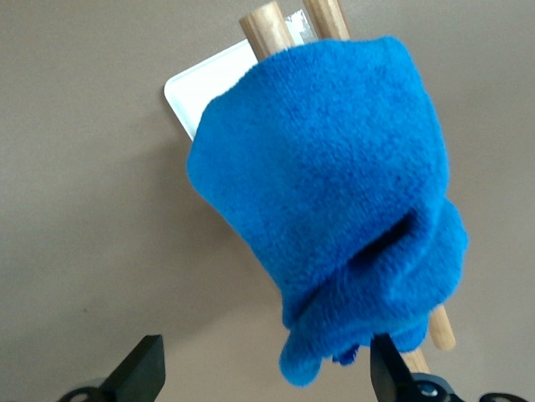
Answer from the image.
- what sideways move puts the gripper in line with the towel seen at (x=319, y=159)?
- 19 millimetres to the right.
